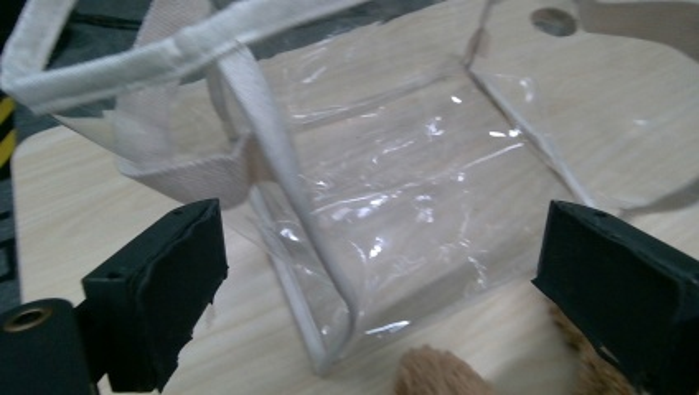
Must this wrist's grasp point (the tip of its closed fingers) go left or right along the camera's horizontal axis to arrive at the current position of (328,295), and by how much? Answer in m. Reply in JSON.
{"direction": "left", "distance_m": 0.024}

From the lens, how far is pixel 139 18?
53.76 inches

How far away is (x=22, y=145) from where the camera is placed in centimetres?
30.9

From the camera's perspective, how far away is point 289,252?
0.871ft

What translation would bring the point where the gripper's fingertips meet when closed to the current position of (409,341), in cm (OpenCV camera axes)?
(3.0, 8.8, 12.3)

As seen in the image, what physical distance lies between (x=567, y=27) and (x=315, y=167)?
1.107 feet

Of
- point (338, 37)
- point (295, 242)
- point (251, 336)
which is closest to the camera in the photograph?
point (251, 336)

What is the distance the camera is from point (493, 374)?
0.228 m

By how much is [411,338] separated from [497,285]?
0.074 metres

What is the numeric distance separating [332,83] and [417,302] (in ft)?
0.725

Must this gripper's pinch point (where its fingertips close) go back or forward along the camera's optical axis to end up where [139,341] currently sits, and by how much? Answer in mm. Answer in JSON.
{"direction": "back", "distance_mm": 53}

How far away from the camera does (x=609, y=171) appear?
0.305 m

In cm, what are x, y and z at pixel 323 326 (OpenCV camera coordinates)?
(-1.7, 8.7, 24.0)

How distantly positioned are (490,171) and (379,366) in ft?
0.591

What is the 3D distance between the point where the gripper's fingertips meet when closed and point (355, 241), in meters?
0.159

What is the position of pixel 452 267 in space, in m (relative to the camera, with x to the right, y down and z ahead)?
(0.076, 0.051, 0.262)

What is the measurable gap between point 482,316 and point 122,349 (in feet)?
0.763

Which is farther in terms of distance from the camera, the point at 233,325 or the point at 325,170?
the point at 325,170

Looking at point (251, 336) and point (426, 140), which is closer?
point (251, 336)

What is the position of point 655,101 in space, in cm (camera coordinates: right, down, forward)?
(29.9, -9.4, 34.7)

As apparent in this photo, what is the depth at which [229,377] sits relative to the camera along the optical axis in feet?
0.737

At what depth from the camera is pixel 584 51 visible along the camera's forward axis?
38.0cm

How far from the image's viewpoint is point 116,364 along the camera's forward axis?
0.201 ft

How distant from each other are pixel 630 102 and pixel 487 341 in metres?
0.283

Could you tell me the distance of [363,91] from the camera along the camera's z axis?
0.347 metres

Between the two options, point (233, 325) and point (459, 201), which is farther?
point (459, 201)

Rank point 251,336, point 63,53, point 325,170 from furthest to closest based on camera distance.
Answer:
point 63,53 > point 325,170 > point 251,336
